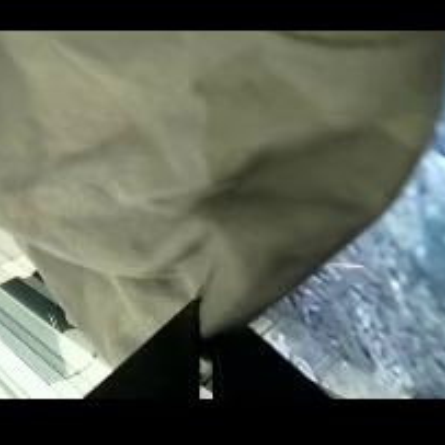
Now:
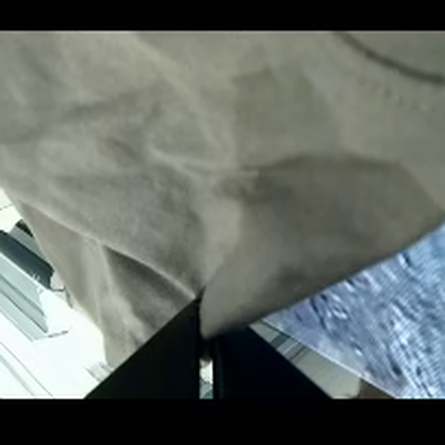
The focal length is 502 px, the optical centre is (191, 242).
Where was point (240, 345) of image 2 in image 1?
on the gripper
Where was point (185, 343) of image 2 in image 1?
on the gripper
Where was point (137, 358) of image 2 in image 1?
on the gripper
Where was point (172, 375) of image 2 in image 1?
on the gripper
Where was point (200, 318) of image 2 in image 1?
on the gripper
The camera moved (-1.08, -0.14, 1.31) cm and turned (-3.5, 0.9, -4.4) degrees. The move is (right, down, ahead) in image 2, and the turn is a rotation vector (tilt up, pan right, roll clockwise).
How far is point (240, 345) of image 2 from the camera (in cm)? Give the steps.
Match in image 1: it moves with the camera, so can't triangulate
Depth ≈ 12.5 cm
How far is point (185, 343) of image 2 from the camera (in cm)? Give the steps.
Match in image 1: it moves with the camera, so can't triangulate
Depth ≈ 12.8 cm
